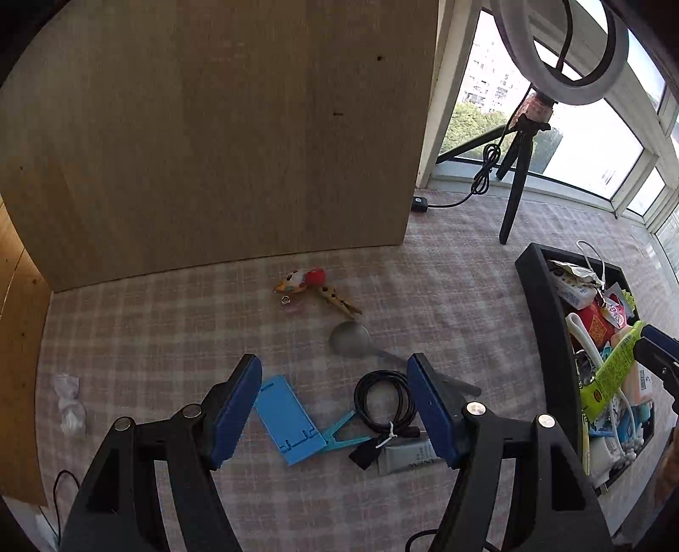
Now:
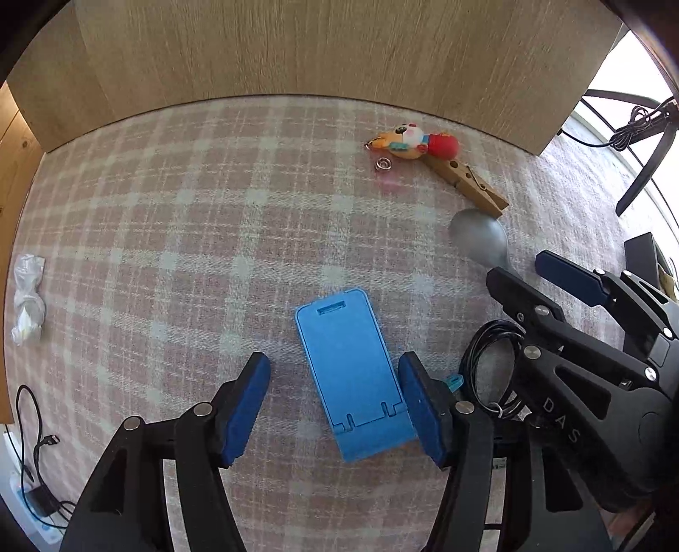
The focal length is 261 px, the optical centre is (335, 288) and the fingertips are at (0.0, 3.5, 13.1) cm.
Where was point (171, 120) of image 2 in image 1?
[156, 283]
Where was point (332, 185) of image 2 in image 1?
[259, 320]
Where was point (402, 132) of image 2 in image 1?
[290, 279]
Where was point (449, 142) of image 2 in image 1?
[318, 275]
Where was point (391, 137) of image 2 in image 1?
[285, 283]
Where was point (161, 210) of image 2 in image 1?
[166, 347]
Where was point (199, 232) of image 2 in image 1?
[192, 358]
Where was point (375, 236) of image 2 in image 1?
[287, 344]
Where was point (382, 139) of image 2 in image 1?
[281, 285]
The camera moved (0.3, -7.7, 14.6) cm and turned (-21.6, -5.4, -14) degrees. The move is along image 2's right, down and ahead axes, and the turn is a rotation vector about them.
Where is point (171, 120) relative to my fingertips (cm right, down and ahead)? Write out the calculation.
Same point in image 1: (156, 283)
Lens distortion: too large to triangulate
Depth ≈ 13.9 cm
Right of the camera ≈ -12.6 cm
Down from the camera ≈ -12.9 cm
From the fingertips = (right, down, depth) - fingertips = (-12.6, -12.9, 13.9) - (0.0, 3.5, 13.1) = (-12.6, -16.4, 0.8) cm
Is that point where the fingertips would close? no
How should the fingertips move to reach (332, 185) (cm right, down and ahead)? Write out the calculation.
Same point in image 1: (259, 320)
Lens distortion: too large to triangulate
Depth ≈ 13.4 cm
Right of the camera ≈ -0.2 cm
Down from the camera ≈ -5.6 cm
From the fingertips = (right, down, depth) - fingertips = (-0.2, -5.6, 13.4) - (0.0, 3.5, 13.1) = (-0.2, -9.1, 0.3) cm
Is that point where the fingertips would close? no
